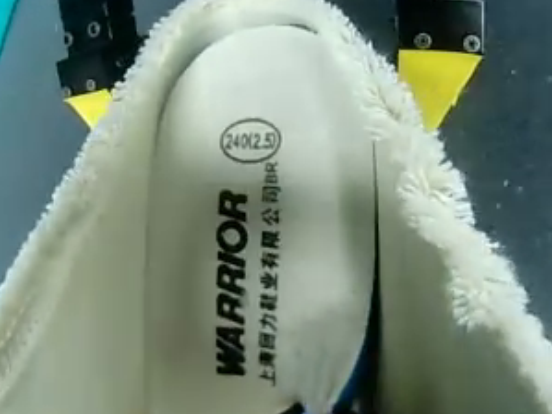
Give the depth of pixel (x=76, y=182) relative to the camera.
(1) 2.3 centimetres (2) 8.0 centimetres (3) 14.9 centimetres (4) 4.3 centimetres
2
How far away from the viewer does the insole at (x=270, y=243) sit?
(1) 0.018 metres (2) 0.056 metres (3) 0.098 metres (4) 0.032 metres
3
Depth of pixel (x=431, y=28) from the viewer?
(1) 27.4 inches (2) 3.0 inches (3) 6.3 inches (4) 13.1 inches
2
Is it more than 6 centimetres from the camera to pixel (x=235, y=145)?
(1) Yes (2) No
1
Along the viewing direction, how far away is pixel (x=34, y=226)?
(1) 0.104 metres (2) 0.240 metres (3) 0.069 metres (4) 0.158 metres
4
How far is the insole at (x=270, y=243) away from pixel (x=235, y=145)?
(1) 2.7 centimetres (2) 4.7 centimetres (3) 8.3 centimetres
1
